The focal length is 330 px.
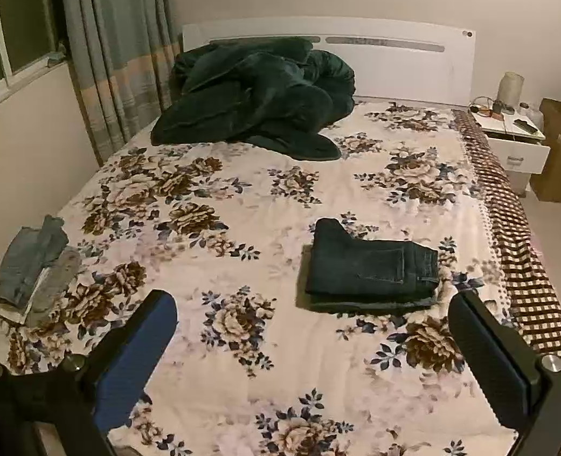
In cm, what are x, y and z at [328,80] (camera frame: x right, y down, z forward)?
(23.9, -75.5, 155.7)

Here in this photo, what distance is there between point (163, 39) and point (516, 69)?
2.211 metres

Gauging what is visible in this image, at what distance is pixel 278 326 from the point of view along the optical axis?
75.4cm

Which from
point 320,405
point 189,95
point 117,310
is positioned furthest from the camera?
point 189,95

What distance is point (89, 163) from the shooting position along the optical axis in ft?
4.881

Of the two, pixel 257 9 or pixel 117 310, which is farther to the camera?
pixel 257 9

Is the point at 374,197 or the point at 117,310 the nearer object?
the point at 117,310

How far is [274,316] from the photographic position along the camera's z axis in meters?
0.776

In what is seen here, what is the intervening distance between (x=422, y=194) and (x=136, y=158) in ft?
3.874

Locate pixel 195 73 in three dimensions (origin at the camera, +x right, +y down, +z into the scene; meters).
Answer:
(-0.466, -0.802, 1.559)

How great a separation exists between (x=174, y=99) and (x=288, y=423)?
195.1cm

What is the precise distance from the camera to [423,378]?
0.617 meters

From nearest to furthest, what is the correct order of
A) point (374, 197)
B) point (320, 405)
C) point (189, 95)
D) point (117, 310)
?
point (320, 405)
point (117, 310)
point (374, 197)
point (189, 95)

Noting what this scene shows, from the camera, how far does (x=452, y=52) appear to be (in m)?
1.486

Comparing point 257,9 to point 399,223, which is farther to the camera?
point 257,9

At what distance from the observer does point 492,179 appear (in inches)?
42.79

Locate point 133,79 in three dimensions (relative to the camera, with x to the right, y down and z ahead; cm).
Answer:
(-84.6, -80.6, 158.5)

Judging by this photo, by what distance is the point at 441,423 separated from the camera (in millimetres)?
542

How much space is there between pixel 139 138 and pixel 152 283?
3.022 feet

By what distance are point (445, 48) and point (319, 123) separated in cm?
97.8

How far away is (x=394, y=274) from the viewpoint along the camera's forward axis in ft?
2.403

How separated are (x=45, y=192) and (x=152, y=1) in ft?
3.962

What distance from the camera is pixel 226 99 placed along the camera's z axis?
1333 millimetres
